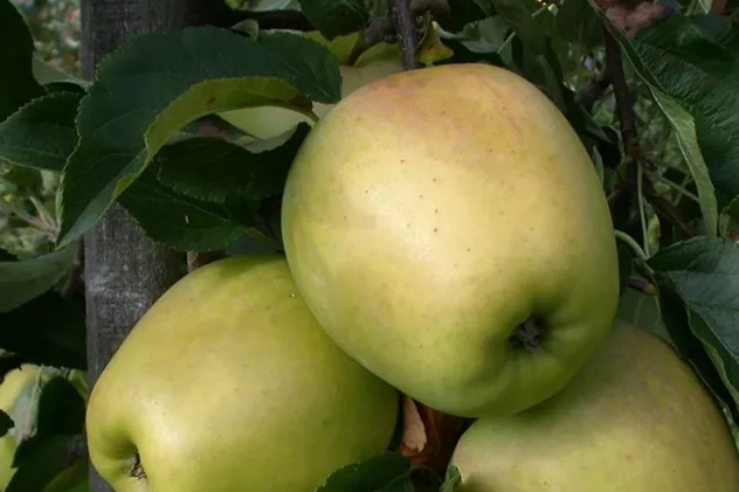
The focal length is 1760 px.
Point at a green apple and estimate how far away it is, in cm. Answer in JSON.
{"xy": [454, 238], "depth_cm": 38.0}
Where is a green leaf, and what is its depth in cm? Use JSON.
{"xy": [175, 101], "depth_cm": 38.8}
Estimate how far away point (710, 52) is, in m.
0.451
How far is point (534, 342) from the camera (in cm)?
39.4
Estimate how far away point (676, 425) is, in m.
0.420
